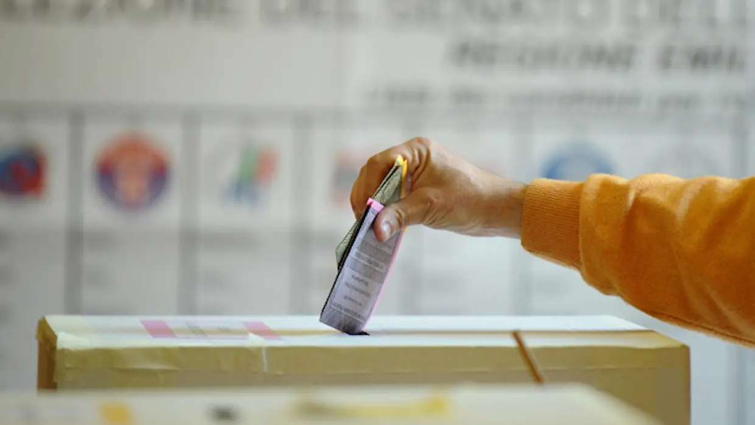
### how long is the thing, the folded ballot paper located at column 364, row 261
Maybe 16.0 cm.

